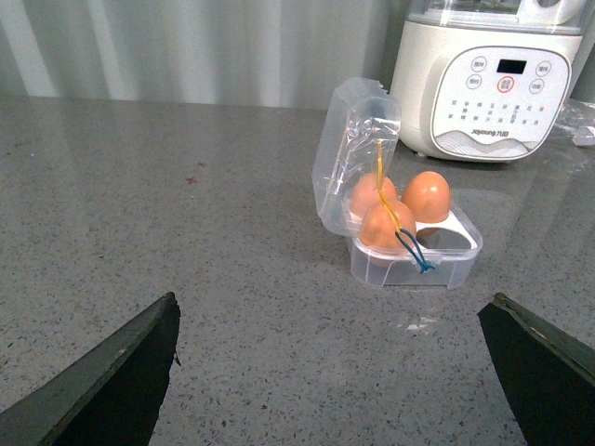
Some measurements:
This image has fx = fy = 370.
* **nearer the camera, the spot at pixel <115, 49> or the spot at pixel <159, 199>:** The spot at pixel <159, 199>
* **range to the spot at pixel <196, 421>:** 18.6 cm
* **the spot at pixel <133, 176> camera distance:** 43.2 cm
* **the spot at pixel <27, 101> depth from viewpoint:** 70.4 cm
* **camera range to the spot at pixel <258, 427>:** 18.4 cm
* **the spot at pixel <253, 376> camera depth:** 20.9 cm
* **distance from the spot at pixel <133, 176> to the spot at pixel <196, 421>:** 32.4 cm
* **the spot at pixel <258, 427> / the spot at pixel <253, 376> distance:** 3.0 cm
